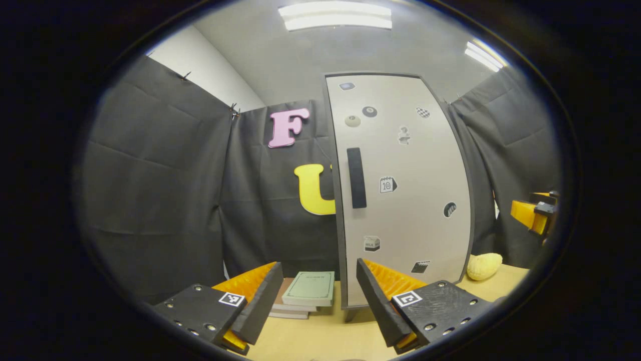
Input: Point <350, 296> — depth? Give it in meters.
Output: 0.311 m
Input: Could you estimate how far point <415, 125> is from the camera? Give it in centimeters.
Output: 38.6 cm
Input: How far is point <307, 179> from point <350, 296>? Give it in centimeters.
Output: 71.8 cm
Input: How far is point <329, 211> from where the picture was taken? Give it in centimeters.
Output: 85.1 cm
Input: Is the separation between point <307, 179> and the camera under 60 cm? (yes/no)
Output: no
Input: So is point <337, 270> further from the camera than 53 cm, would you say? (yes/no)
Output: yes
